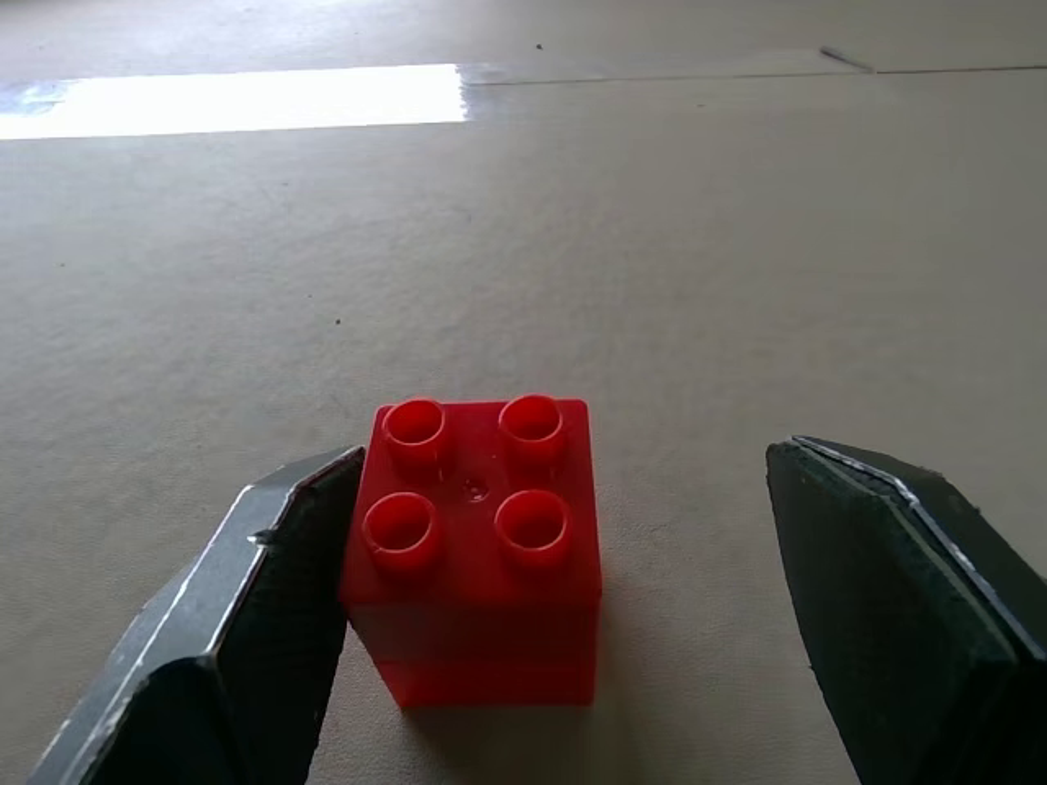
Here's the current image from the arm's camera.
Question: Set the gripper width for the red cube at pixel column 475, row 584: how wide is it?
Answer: Looks like 3.1 cm.

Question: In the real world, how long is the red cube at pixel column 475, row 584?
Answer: It measures roughly 4.7 cm.

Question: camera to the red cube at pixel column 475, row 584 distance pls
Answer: Maybe 7.6 cm.

